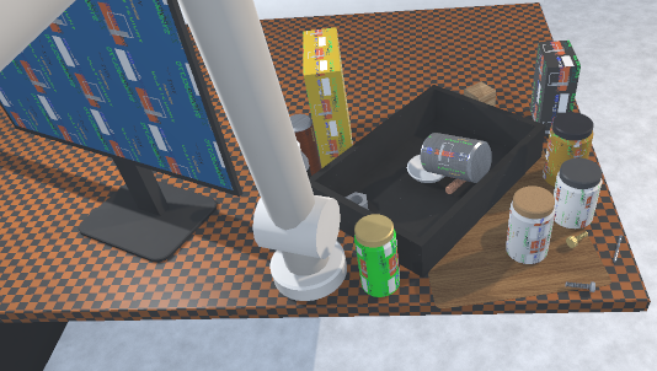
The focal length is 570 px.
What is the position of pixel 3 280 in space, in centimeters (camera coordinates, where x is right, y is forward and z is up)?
(-56.4, 103.7, -16.8)

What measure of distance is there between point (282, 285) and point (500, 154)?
1.671 feet

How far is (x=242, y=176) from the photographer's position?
116.5 centimetres

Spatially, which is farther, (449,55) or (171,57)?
(449,55)

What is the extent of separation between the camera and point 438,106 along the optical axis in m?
1.191

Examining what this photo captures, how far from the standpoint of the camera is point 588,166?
886 millimetres

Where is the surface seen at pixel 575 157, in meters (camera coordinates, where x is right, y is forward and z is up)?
(0.425, 0.949, 0.048)

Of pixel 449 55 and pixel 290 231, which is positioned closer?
pixel 290 231

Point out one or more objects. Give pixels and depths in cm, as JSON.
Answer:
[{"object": "jar", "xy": [377, 254], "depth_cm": 81.2}, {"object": "can", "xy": [455, 156], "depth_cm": 96.7}, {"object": "monitor", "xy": [126, 111], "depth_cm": 89.7}, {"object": "box", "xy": [554, 81], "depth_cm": 104.5}]

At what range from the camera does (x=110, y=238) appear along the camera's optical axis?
1.064 meters

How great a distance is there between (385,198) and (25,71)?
2.063 feet

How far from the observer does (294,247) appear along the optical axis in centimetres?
83.2

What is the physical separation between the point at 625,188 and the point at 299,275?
4.949ft

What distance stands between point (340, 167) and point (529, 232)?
0.366 m

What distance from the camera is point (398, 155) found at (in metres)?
1.141

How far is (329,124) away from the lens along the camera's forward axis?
1.037 meters

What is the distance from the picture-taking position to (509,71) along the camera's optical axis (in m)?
1.325

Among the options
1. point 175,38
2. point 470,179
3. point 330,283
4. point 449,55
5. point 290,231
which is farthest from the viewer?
point 449,55
